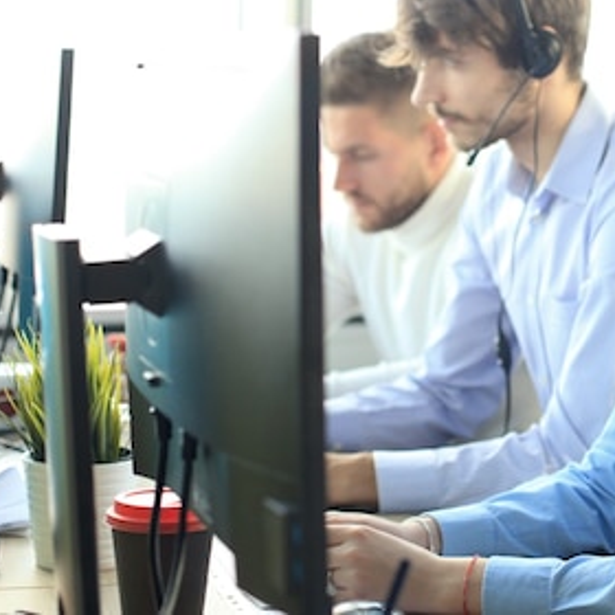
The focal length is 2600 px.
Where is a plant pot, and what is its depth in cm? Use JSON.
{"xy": [102, 501], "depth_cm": 214.0}
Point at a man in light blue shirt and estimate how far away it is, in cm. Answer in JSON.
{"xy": [512, 236], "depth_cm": 307.1}
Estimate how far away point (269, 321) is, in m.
1.557
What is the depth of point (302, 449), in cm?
152.1
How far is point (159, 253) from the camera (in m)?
1.782
